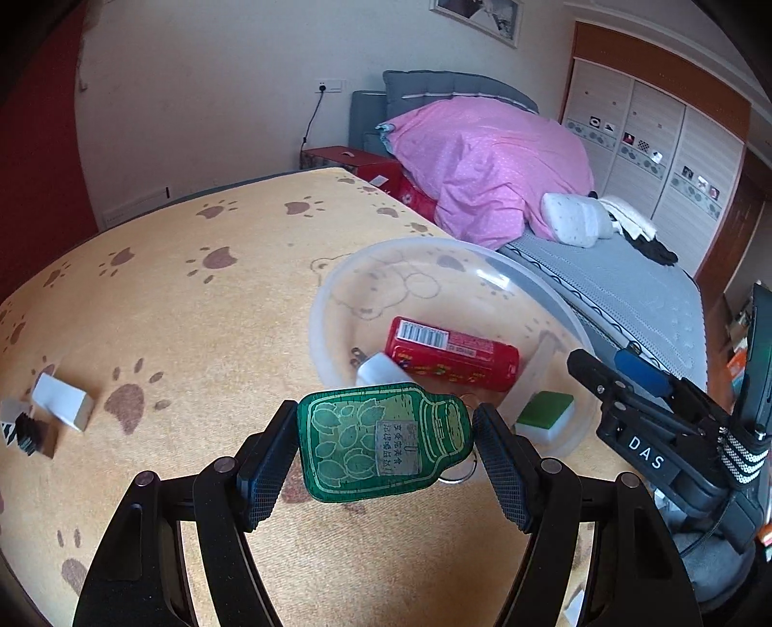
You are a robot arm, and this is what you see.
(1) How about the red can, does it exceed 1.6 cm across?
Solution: yes
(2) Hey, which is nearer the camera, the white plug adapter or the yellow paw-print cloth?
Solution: the white plug adapter
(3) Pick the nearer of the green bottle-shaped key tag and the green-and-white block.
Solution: the green bottle-shaped key tag
